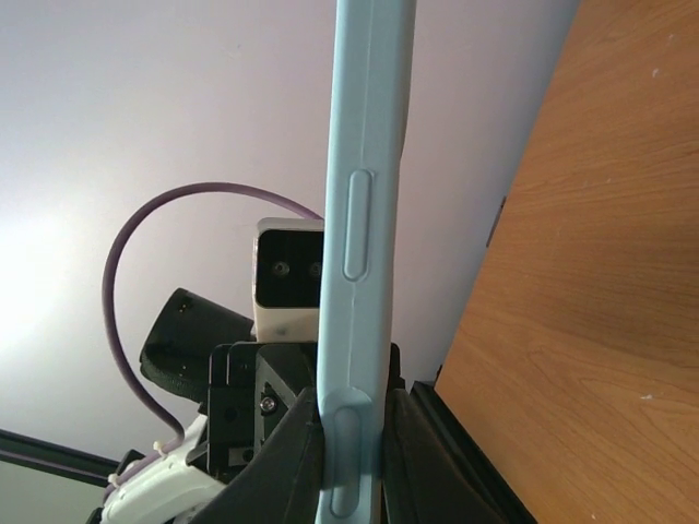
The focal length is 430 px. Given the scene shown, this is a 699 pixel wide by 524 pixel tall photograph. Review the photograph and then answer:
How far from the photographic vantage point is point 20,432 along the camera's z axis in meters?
0.653

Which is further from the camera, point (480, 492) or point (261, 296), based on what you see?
point (480, 492)

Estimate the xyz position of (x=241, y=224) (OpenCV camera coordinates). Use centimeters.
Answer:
(-16.4, -5.4, 65.5)

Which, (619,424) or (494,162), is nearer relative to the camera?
(619,424)

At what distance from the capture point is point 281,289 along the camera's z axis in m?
0.212

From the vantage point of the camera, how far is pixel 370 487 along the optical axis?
0.239 ft

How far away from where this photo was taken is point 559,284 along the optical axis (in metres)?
0.432

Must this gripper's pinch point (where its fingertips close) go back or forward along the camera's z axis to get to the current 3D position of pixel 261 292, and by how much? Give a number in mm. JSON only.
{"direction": "forward", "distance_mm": 114}

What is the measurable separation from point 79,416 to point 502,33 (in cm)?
90.6

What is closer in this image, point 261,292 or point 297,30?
point 261,292

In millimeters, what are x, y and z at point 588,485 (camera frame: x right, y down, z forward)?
(177, 167, 313)

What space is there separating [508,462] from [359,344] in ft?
1.361

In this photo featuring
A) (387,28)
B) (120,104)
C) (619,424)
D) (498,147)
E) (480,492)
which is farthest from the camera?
(498,147)

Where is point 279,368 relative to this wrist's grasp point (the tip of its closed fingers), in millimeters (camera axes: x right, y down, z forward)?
(-32, 14, 89)

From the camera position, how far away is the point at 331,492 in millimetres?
73

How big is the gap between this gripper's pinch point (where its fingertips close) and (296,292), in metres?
0.123

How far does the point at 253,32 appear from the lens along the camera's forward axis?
629 millimetres

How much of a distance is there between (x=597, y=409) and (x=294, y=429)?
0.339m

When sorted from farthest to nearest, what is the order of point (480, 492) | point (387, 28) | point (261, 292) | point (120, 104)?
1. point (120, 104)
2. point (480, 492)
3. point (261, 292)
4. point (387, 28)

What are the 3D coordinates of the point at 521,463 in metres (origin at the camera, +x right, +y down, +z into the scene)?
(0.160, 0.189, 0.392)

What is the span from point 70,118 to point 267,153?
0.287 metres

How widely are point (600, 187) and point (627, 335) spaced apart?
0.166 m

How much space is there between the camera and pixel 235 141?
64.1cm

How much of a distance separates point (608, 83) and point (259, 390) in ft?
1.635

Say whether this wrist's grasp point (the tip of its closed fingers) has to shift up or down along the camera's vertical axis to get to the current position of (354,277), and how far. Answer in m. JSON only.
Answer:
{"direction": "up", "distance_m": 0.030}

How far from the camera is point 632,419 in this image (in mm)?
295

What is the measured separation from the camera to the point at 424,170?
0.696 meters
